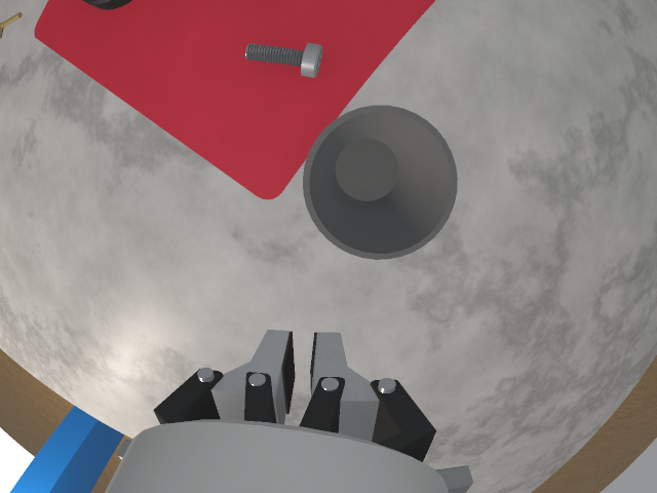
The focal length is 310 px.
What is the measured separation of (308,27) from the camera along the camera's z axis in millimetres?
176

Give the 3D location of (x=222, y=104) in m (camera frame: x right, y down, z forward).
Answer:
(-0.075, -0.100, 0.195)

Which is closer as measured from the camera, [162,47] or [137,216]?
[162,47]

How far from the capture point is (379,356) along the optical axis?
0.855 ft

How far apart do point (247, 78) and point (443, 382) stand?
1.025 feet

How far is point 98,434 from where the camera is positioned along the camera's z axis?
90.5 cm

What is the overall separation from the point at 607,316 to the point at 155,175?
472 mm

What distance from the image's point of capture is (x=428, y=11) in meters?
0.17

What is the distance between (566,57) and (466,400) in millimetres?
341

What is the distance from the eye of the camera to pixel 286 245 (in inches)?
9.04

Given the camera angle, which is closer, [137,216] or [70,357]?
[137,216]

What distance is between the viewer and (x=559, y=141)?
0.19m

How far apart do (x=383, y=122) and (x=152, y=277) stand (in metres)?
0.23

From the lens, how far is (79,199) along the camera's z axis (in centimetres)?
22.1

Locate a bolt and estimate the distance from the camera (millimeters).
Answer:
[288, 57], 170 millimeters

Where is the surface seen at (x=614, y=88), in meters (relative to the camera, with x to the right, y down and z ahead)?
(0.260, -0.143, 0.170)

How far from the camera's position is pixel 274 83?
190mm

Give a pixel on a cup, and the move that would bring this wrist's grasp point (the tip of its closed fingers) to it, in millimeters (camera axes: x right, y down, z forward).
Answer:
(380, 182), offset (44, -83, 102)

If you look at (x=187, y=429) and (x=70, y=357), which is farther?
(x=70, y=357)
